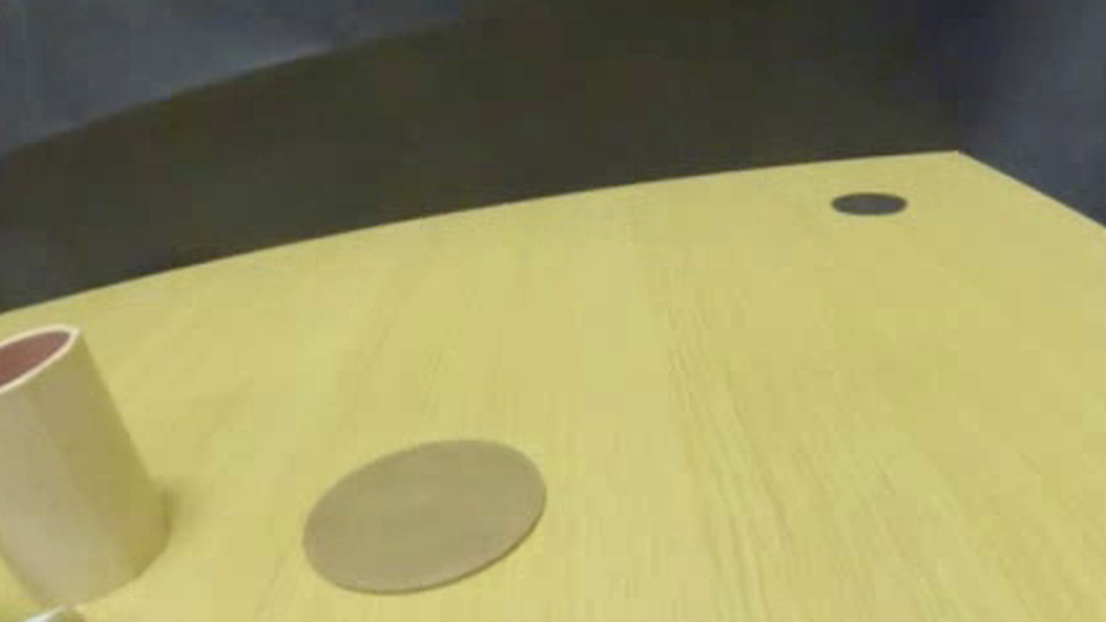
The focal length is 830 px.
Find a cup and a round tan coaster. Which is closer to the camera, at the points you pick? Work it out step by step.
Cup: at (37, 460), depth ≈ 25.4 cm
Round tan coaster: at (428, 511), depth ≈ 29.8 cm
Comparison: 25.4 < 29.8
Closer: cup
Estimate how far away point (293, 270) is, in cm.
61.9
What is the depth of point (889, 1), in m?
0.517
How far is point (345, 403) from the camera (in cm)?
39.3
